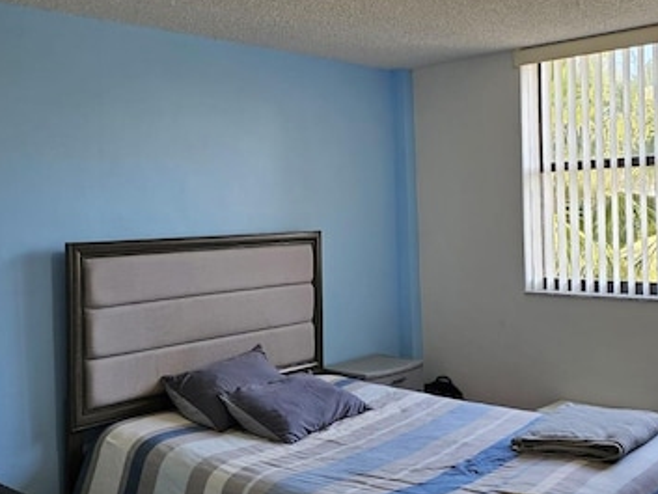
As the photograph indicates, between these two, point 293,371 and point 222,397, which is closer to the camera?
point 222,397

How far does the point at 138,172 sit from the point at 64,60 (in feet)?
2.03

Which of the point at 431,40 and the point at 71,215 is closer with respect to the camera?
the point at 71,215

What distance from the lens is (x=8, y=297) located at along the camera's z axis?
317cm

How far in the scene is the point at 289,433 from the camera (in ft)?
10.5

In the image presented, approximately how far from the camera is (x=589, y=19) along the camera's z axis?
3740 millimetres

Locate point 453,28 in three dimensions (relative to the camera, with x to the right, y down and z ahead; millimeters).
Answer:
(641, -1122, 3858)

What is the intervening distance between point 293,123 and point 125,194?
1.20m

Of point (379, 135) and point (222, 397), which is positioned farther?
point (379, 135)

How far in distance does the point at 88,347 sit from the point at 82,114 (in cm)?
105

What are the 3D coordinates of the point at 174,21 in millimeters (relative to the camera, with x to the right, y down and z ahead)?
(-734, -1070, 3542)

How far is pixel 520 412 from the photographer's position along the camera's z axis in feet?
11.5

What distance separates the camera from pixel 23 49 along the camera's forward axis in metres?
3.21

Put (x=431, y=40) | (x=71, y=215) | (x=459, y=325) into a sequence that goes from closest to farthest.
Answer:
(x=71, y=215) < (x=431, y=40) < (x=459, y=325)

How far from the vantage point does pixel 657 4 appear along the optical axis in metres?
3.48

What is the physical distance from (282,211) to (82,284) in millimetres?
1376

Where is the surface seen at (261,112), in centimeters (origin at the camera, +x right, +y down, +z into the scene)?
(-38, -75, 420)

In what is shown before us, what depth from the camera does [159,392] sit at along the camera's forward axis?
3589 millimetres

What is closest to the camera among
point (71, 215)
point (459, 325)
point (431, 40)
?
point (71, 215)

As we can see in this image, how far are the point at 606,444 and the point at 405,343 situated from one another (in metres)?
2.37

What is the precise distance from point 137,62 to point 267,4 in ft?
2.44

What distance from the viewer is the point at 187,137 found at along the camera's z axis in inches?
151

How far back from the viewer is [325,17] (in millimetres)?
3561
